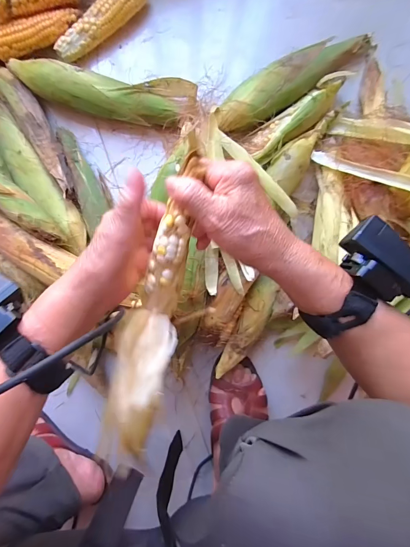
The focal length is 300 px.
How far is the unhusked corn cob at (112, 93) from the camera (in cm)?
42.5
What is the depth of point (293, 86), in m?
0.395
